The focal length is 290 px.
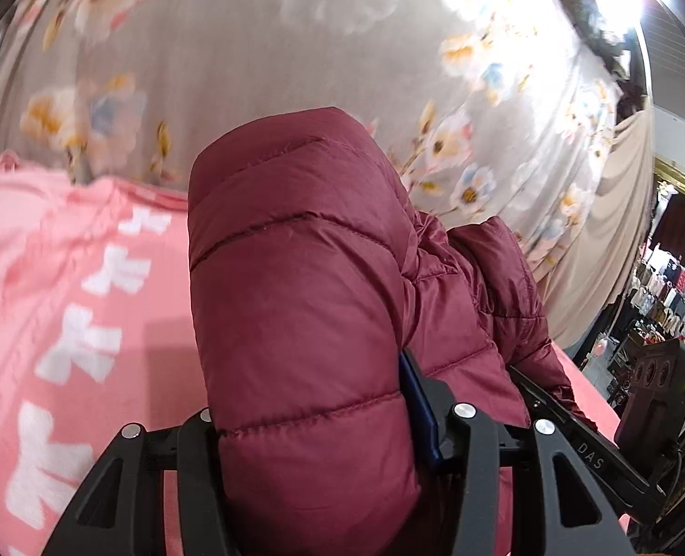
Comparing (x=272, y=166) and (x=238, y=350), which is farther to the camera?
(x=272, y=166)

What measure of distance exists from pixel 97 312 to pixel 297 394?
325 millimetres

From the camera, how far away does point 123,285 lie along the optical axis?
0.297 metres

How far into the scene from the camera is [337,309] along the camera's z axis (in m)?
0.081

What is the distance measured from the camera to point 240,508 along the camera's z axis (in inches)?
2.11

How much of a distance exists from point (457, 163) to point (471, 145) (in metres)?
0.067

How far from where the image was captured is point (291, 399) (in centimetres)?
6.7

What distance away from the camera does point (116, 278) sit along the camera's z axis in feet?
0.980

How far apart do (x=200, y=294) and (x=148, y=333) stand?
0.254 metres

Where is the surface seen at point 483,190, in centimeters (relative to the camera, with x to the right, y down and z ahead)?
(41.4, -25.7, 73.8)

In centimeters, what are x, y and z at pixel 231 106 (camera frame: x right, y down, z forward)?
(-18.3, -28.8, 38.7)

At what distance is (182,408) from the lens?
8.38 inches

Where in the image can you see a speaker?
[660,349]

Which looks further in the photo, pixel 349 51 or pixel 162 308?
pixel 349 51

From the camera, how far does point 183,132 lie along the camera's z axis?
1.291 feet

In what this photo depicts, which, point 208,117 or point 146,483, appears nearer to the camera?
point 146,483

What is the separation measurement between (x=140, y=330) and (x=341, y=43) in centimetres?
51.8

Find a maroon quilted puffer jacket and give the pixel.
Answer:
[299,307]

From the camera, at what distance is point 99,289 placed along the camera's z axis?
0.269 m
